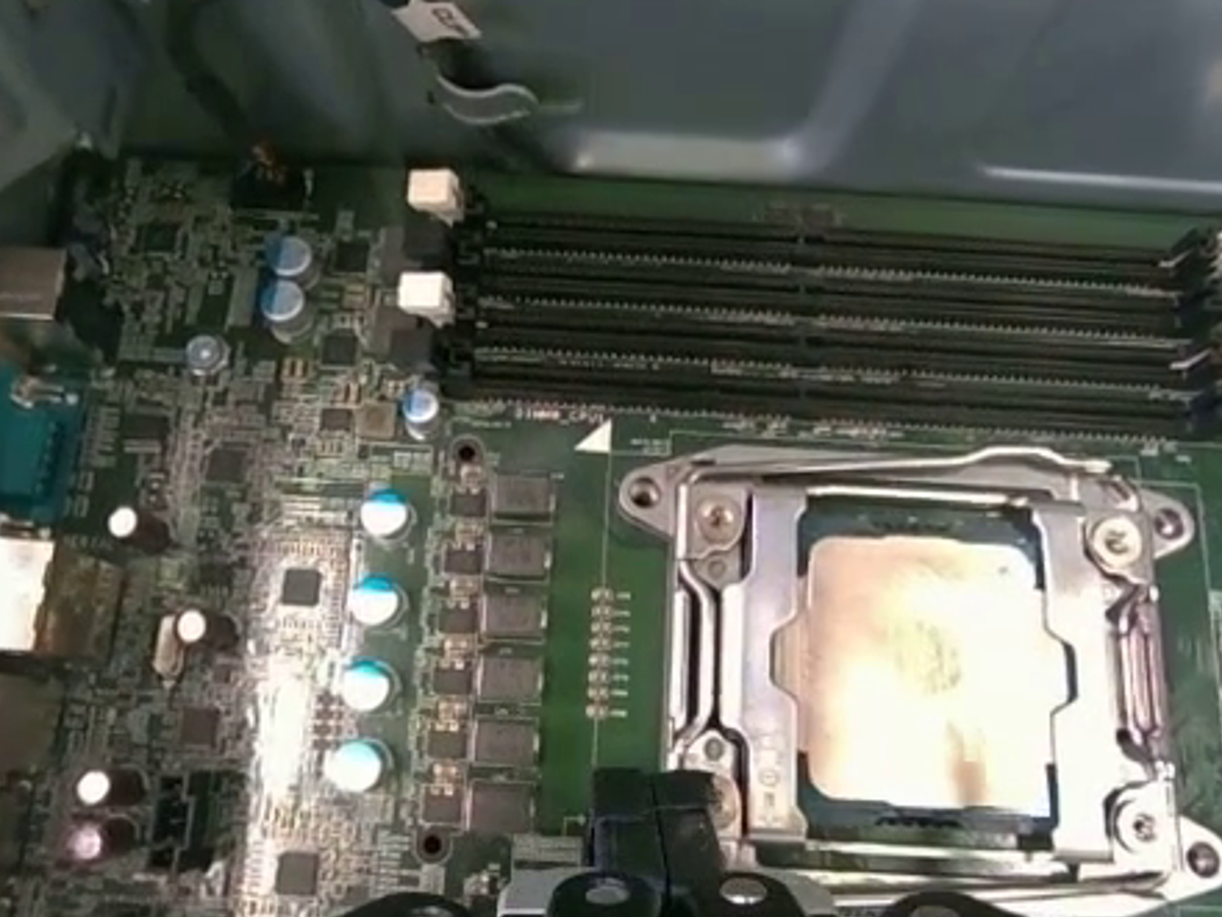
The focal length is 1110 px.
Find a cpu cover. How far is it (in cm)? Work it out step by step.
Location: (748, 618)
Edge pixels: (671, 680), (1163, 684)
Size in pixels = √((1163 - 671)² + (684 - 680)²) = 492 px
True size ≈ 8.2 cm
Depth = focal length · true size / size in pixels = 1110 · 8.2 / 492 = 18.5 cm
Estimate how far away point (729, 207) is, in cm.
21.2
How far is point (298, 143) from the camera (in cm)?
21.1
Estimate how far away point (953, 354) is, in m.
0.203
